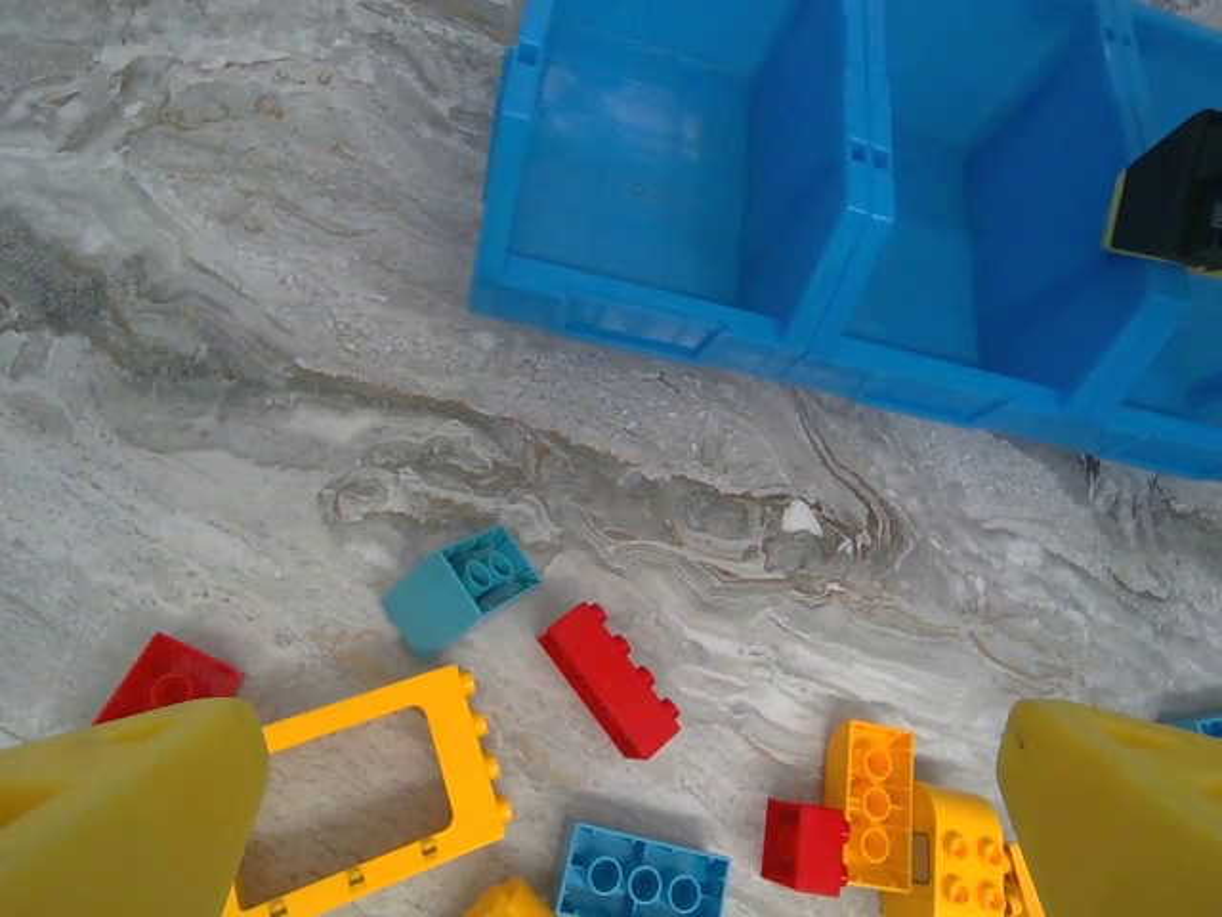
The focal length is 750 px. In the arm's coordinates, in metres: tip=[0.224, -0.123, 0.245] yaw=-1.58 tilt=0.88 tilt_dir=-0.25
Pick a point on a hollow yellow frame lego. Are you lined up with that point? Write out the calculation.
Hollow yellow frame lego: pixel (440, 692)
Spot straight below the gripper: (479, 761)
Error right in the picture ≈ -0.016 m
Error up in the picture ≈ 0.024 m
Picture right, in the arm's axes = (cos(yaw), sin(yaw)) = (cos(-1.58), sin(-1.58)) = (-0.009, -1.000)
Picture up, in the arm's axes = (-sin(yaw), cos(yaw)) = (1.000, -0.009)
Move = error right × picture right + error up × picture up = -0.016 × (-0.009, -1.000) + 0.024 × (1.000, -0.009) = (0.024, 0.016) m
New position = tip + move = (0.224, -0.123) + (0.024, 0.016) = (0.248, -0.107) m
Length of the move = √(0.024² + 0.016²) = 0.029 m
Lined up (within 0.02 m)? 0.029 ≥ 0.02, so no
